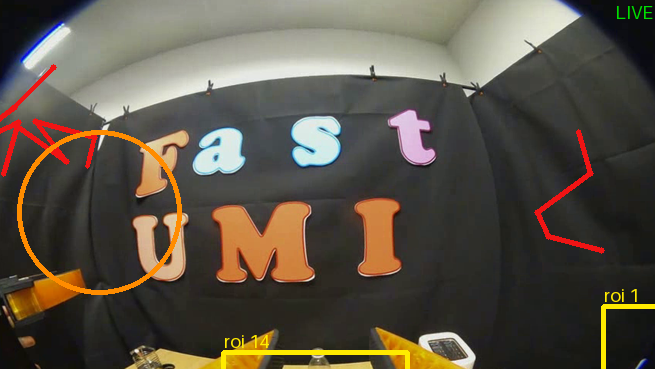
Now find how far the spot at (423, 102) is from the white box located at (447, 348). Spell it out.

One hundred eight centimetres.

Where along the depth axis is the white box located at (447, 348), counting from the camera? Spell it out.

Forty-three centimetres.

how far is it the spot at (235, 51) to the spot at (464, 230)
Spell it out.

One hundred sixty-seven centimetres.

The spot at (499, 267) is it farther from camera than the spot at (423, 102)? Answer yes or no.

No.

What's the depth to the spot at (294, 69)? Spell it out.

One hundred twenty-four centimetres.

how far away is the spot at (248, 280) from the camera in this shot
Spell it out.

Seventy-six centimetres.

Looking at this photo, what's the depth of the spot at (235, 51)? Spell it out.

One hundred twenty-eight centimetres.

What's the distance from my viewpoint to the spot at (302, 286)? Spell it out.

Seventy-six centimetres.

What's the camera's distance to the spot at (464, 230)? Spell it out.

Eighty-four centimetres.

